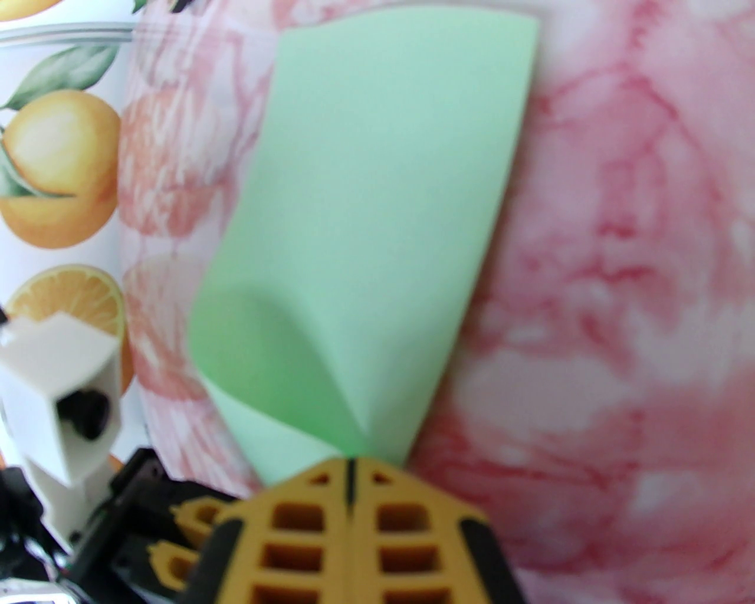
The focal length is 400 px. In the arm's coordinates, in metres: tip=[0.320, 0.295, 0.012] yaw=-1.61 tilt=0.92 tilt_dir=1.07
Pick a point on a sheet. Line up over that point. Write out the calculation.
Sheet: at (377, 206)
Spot straight below the gripper: (397, 468)
Gap right in the picture ≈ -0.002 m
Gap up in the picture ≈ 0.067 m
Picture right, in the arm's axes = (cos(yaw), sin(yaw)) = (cos(-1.61), sin(-1.61)) = (-0.039, -0.999)
Picture up, in the arm's axes = (-sin(yaw), cos(yaw)) = (0.999, -0.039)
Move = gap right × picture right + gap up × picture up = -0.002 × (-0.039, -0.999) + 0.067 × (0.999, -0.039) = (0.067, -0.001) m
New position = tip + move = (0.320, 0.295) + (0.067, -0.001) = (0.387, 0.294) m
Distance to move = √(0.067² + (-0.001)²) = 0.067 m
Already lined up (within 0.02 m)? 0.067 ≥ 0.02, so no
